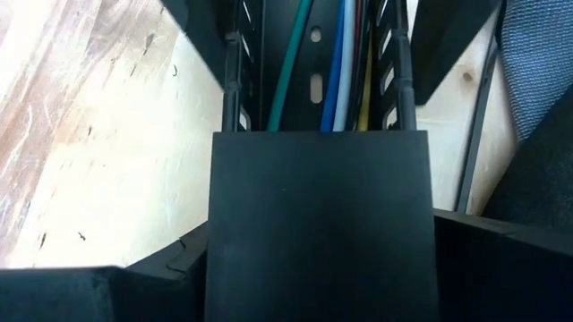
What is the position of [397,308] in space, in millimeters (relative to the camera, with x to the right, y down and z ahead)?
(23, 30, 60)

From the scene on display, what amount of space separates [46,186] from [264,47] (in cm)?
11.3

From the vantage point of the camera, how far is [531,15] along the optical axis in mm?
113

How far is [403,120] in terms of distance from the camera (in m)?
0.08

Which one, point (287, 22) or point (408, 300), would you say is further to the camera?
point (287, 22)

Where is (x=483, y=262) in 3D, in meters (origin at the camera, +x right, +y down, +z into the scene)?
(0.043, 0.022, 0.063)

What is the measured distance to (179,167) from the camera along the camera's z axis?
0.401 feet

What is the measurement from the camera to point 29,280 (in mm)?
34

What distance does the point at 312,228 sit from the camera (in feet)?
0.21

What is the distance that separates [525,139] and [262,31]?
0.11 metres

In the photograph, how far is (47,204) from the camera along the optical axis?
0.12 meters

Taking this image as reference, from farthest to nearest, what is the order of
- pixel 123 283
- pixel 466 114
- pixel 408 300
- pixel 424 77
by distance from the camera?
1. pixel 466 114
2. pixel 424 77
3. pixel 408 300
4. pixel 123 283

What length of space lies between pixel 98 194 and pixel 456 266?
13.3 cm

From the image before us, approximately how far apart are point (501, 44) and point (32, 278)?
159 millimetres

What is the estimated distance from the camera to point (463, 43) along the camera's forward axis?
0.08 meters

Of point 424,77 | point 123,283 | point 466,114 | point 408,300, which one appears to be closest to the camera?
point 123,283

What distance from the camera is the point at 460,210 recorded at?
109 millimetres

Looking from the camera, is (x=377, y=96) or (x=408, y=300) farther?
(x=377, y=96)

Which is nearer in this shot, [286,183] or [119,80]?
[286,183]

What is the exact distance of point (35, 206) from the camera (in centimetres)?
12.4

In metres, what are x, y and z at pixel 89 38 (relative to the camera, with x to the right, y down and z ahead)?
(-0.094, -0.061, 0.139)

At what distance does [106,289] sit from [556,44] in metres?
0.16

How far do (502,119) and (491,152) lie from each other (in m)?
0.01
